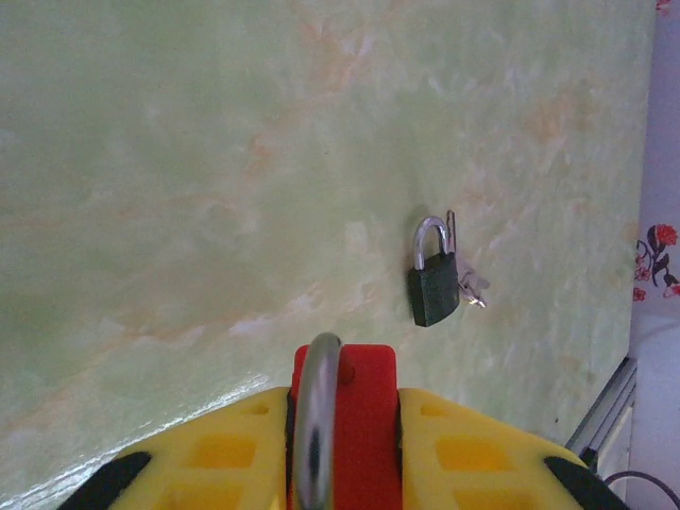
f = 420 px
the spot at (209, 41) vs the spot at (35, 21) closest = The spot at (35, 21)
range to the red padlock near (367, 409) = 3.1 in
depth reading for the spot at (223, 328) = 5.4 in
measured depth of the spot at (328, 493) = 2.4 in
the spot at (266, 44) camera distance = 5.4 in
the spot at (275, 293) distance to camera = 5.9 in
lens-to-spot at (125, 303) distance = 4.6 in
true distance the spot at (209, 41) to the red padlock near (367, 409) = 4.4 in
